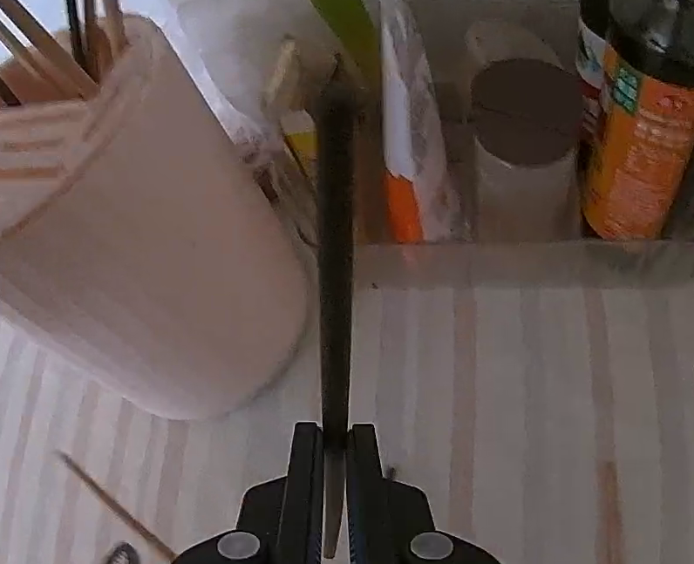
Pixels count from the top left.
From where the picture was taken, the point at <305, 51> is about 0.27 m away.
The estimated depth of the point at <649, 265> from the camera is 0.28 m.
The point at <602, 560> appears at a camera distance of 0.21 m.
